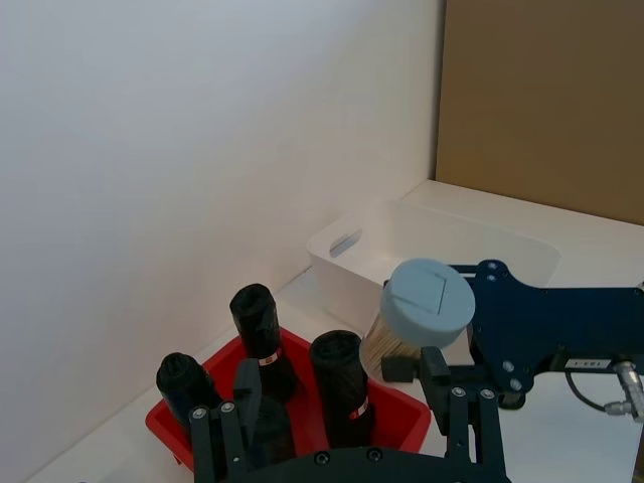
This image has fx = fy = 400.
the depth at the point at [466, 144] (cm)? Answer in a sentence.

The distance from the camera to the point at [466, 144] is 89.1 cm.

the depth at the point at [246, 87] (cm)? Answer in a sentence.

The range from the camera to the point at [246, 87] is 49.9 cm.

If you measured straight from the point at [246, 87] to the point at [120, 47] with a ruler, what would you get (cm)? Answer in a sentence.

A straight line from the point at [246, 87] to the point at [120, 47] would be 15.7 cm long.

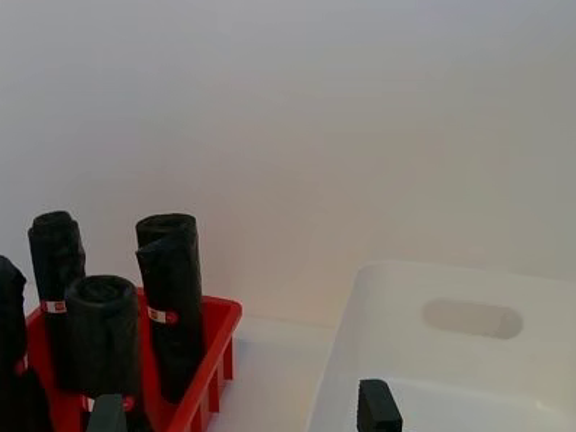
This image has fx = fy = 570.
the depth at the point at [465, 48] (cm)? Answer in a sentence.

The distance from the camera to the point at [465, 48] is 48.8 cm.

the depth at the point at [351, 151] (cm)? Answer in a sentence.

The range from the camera to the point at [351, 151] is 53.7 cm.

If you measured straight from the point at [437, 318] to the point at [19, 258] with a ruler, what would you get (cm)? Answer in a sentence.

A straight line from the point at [437, 318] to the point at [19, 258] would be 47.9 cm long.

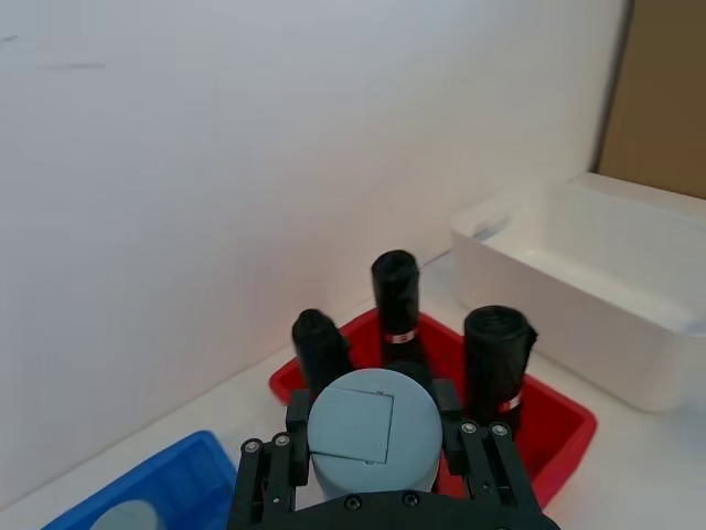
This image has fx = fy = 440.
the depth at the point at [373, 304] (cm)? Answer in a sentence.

The distance from the camera to the point at [373, 304] is 60.6 cm.

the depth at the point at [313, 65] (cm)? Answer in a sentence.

The range from the camera to the point at [313, 65] is 42.8 cm.

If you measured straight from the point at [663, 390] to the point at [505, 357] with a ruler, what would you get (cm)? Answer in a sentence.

A straight line from the point at [663, 390] to the point at [505, 357] would be 19.6 cm long.

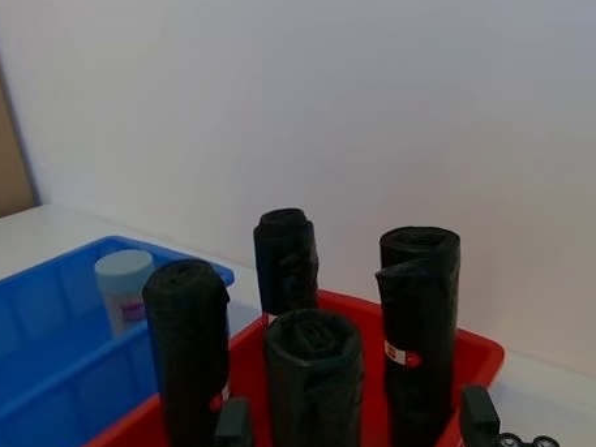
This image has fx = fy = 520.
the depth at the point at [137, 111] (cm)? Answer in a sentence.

The distance from the camera to the point at [137, 111] is 65.1 cm.

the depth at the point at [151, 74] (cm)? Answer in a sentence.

The range from the camera to the point at [151, 74] is 61.1 cm.

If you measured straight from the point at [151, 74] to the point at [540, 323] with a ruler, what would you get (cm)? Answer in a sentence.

A straight line from the point at [151, 74] to the point at [540, 323] would be 49.2 cm long.

